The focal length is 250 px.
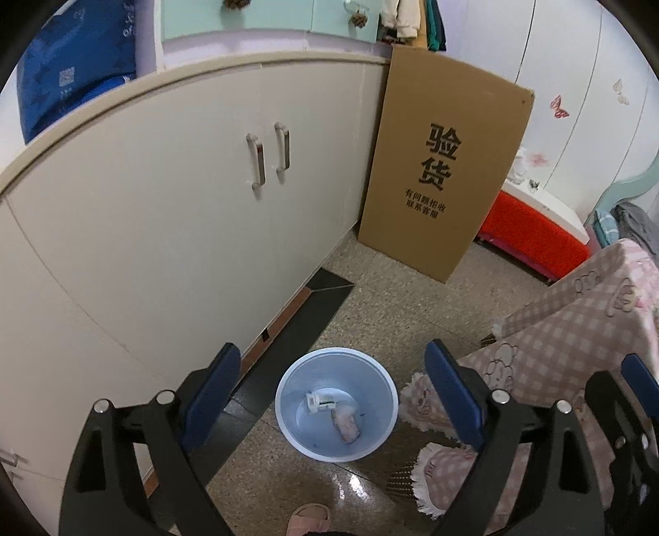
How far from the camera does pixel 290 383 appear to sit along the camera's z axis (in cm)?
51.2

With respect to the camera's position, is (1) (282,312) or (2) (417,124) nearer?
(2) (417,124)

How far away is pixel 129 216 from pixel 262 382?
0.625 m

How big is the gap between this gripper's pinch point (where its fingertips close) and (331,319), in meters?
0.742

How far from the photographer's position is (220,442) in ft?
1.874

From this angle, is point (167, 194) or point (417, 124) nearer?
point (167, 194)

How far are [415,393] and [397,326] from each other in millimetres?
377

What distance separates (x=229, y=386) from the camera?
0.093 meters

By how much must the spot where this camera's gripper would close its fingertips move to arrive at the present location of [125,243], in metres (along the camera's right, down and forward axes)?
(-0.255, -0.074, 0.106)

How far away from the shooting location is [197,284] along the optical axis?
15.68 inches

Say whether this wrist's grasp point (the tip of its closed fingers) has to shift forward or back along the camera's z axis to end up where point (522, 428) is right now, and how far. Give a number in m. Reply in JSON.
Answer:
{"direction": "back", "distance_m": 0.081}

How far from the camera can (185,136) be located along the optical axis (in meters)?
0.245

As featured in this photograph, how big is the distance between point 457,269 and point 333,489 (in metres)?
1.007

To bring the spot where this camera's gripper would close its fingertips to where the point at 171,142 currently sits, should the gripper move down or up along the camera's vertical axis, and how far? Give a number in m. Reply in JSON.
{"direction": "up", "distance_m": 0.196}

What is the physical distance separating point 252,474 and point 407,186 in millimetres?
1032

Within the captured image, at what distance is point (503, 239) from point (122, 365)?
57.98 inches

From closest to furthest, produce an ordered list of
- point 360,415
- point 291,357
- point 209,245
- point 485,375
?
1. point 485,375
2. point 209,245
3. point 360,415
4. point 291,357

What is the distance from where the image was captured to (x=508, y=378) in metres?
0.259

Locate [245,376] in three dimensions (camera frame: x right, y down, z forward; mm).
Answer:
(-266, 314, 713)

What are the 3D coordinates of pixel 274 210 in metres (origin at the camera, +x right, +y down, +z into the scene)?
(-0.119, -0.137, 0.512)

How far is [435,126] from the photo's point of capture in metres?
0.615

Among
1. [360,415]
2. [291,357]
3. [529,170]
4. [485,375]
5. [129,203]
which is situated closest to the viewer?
[129,203]

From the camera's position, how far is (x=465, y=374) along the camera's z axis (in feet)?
0.264

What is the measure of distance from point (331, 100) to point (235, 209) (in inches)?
12.93

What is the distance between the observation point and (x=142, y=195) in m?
0.232

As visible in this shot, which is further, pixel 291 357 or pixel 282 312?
pixel 282 312

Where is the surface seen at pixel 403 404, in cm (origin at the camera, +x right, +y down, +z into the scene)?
(17.3, 30.8, 53.3)
